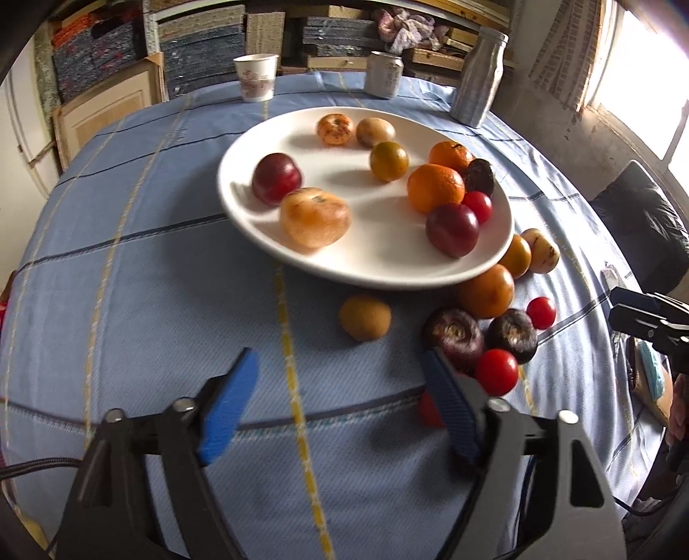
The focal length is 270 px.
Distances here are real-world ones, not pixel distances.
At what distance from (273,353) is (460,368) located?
0.111 metres

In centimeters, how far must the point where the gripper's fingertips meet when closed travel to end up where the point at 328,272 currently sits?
4.1

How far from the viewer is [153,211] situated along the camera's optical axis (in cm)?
20.0

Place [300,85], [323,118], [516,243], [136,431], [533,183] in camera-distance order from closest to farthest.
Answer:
1. [136,431]
2. [516,243]
3. [323,118]
4. [533,183]
5. [300,85]

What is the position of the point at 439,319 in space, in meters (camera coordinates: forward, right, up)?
(0.151, 0.059, -0.021)

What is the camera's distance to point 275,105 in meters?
0.344

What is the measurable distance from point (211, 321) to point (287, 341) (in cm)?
5.2

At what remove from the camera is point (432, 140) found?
26.3 cm

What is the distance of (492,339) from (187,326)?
0.200m

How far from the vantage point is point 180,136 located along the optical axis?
280 mm

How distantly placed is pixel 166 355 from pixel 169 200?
0.511ft

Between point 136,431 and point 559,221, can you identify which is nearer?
point 136,431

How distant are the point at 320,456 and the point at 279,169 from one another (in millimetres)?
183

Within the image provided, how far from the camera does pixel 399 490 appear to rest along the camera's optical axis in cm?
11.1

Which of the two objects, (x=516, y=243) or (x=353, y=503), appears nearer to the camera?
(x=353, y=503)

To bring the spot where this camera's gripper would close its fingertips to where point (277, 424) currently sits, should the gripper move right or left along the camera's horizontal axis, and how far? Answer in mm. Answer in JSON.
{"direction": "left", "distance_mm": 34}

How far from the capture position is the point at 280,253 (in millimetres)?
137

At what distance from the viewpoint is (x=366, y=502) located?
0.350ft

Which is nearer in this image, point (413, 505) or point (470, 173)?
point (413, 505)

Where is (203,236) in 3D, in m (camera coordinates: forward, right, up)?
(0.189, -0.109, 0.038)

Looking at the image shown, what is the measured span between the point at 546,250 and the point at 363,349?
0.175 meters

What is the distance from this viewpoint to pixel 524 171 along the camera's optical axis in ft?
0.979

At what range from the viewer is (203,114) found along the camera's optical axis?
0.325 metres

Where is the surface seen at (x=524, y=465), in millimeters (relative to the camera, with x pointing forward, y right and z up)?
(113, 123, -122)

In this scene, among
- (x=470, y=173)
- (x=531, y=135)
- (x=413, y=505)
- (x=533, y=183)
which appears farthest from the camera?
(x=531, y=135)

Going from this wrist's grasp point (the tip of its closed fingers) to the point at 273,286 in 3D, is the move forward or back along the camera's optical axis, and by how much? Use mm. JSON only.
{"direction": "forward", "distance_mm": 41}

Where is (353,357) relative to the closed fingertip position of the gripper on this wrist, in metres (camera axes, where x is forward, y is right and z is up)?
(0.022, 0.007, -0.008)
